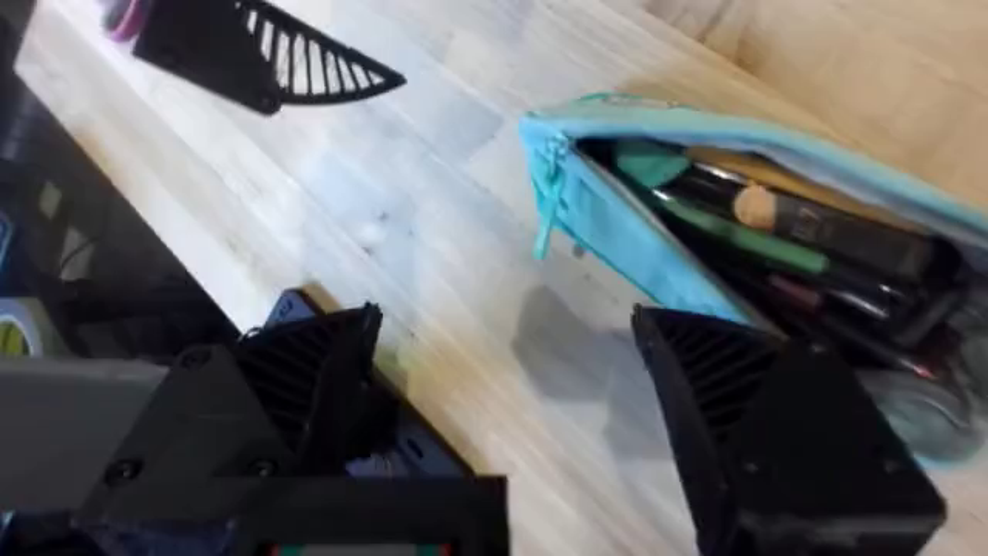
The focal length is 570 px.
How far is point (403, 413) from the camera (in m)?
0.390
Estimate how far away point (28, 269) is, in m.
0.533
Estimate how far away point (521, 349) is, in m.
0.358
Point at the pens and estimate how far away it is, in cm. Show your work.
Pixel: (772, 216)
Opposite edges: (826, 252), (840, 210)
Span in pixels = √((840 - 826)² + (252 - 210)²) = 44 px
Physical span ≈ 2.0 cm
Depth = focal length · physical span / span in pixels = 570 · 2.0 / 44 = 25.9 cm
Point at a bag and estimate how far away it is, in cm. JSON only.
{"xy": [741, 232], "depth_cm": 27.4}
